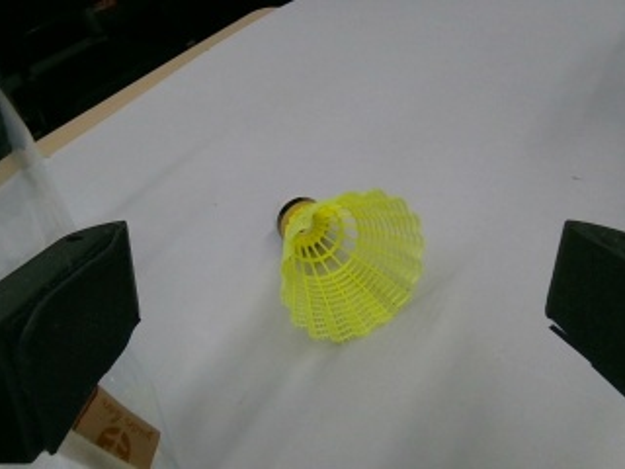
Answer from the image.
- What's the distance to the surface at (541, 315) from the camera position?
Options: 0.176 metres | 0.379 metres
- 0.176 metres
- What's the distance to the surface at (458, 233) from the camera position?
Options: 0.148 metres | 0.101 metres | 0.217 metres
- 0.217 metres
- What's the distance to the surface at (227, 383) from the camera position?
Options: 0.180 metres | 0.086 metres
- 0.180 metres
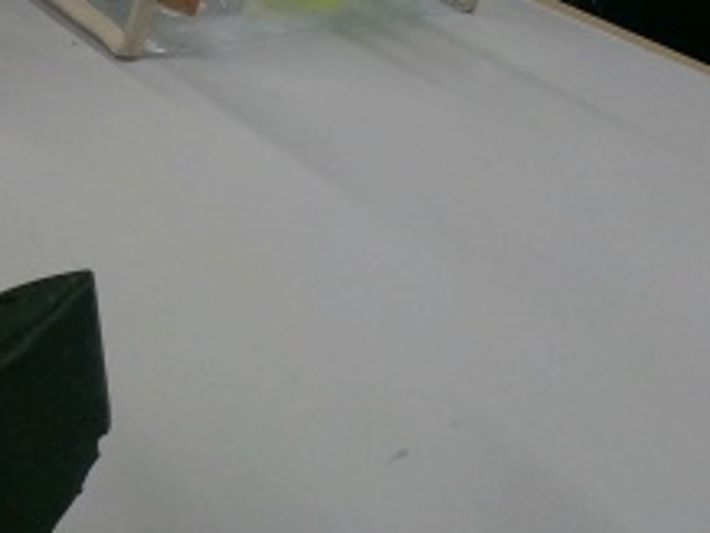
- What's the distance to the surface at (237, 436) from the camera position?
Options: 0.323 metres | 0.171 metres
- 0.171 metres
- What's the distance to the surface at (269, 465) from the camera position?
Options: 0.093 metres | 0.294 metres | 0.165 metres
- 0.165 metres
- What's the distance to the surface at (469, 528) from the camera position?
Options: 0.529 metres | 0.291 metres | 0.160 metres
- 0.160 metres
